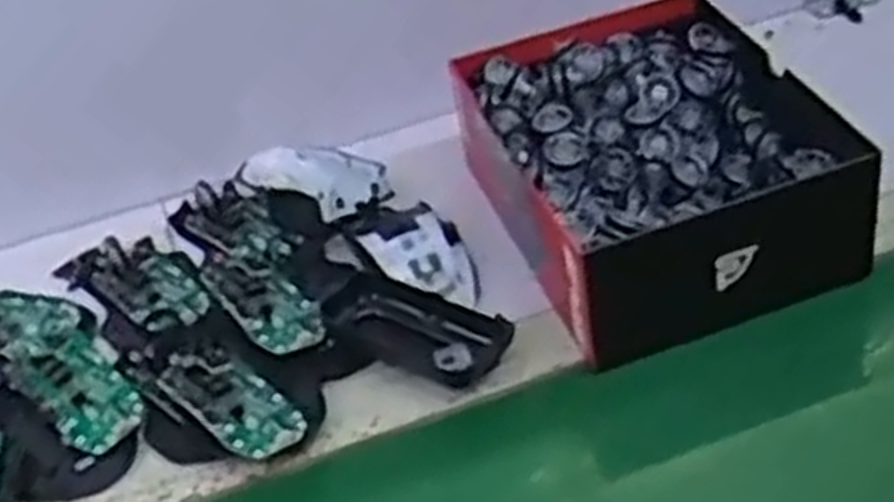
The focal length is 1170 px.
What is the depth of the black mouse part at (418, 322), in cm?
69.1
